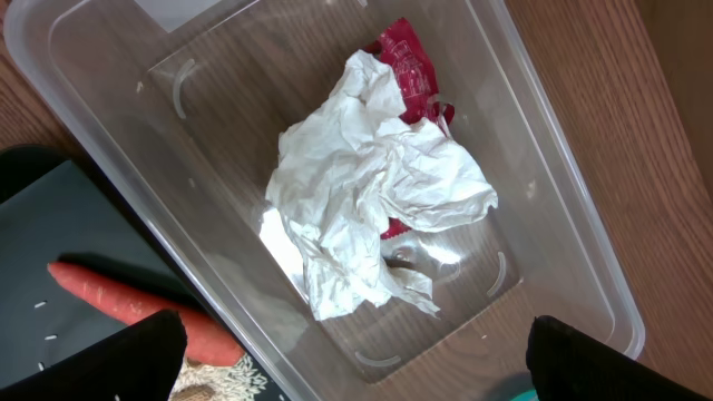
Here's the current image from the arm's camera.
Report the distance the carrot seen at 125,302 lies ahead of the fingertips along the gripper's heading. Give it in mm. 106 millimeters
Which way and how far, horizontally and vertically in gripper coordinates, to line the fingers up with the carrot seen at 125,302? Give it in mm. 148 millimeters left / 86 millimeters down
